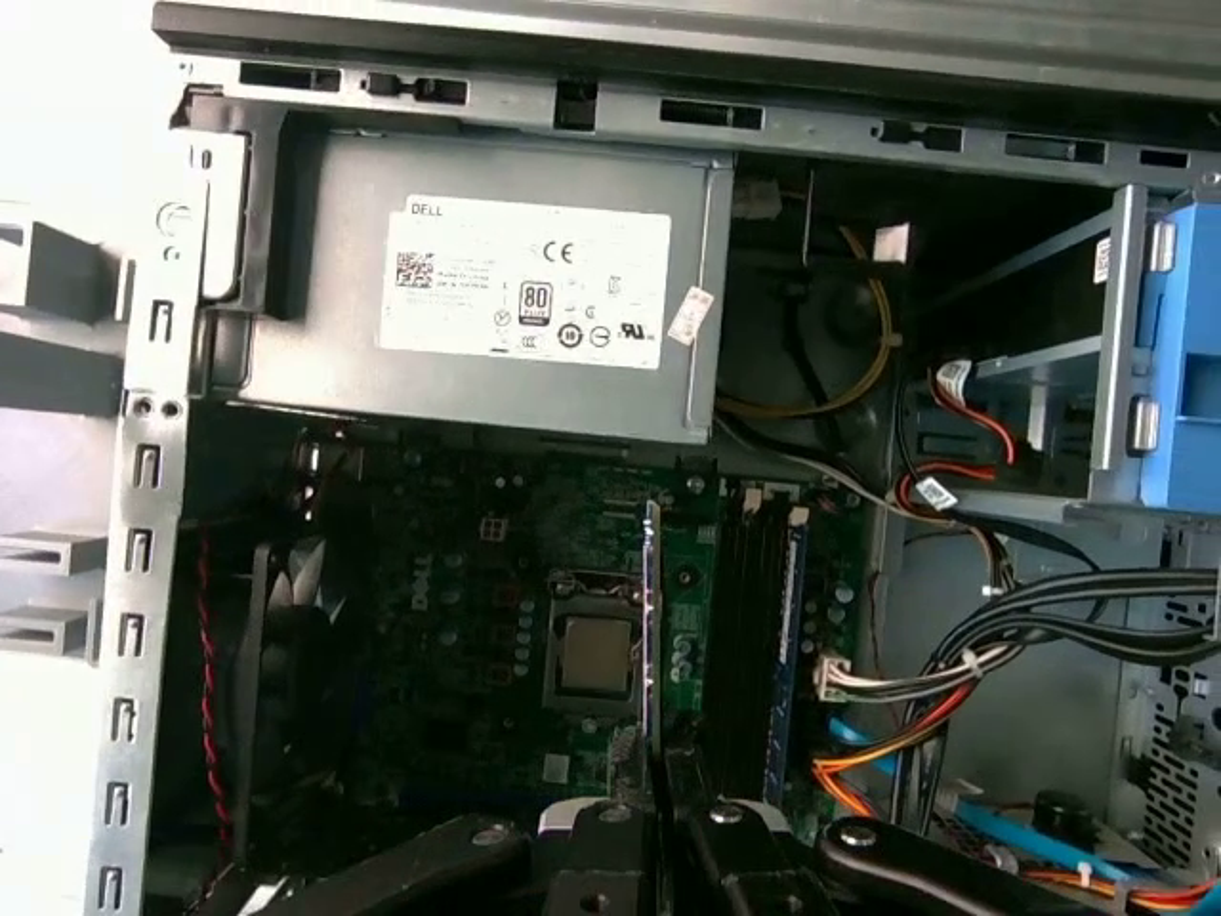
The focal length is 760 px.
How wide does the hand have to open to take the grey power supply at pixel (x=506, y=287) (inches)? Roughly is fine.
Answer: 3 inches
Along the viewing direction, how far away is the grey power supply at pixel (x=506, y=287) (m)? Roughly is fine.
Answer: 0.21 metres
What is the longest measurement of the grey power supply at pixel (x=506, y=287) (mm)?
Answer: 118 millimetres
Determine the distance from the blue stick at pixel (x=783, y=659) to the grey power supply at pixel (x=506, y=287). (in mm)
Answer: 207 millimetres
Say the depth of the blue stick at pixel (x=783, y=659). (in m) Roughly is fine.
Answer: 0.33 metres
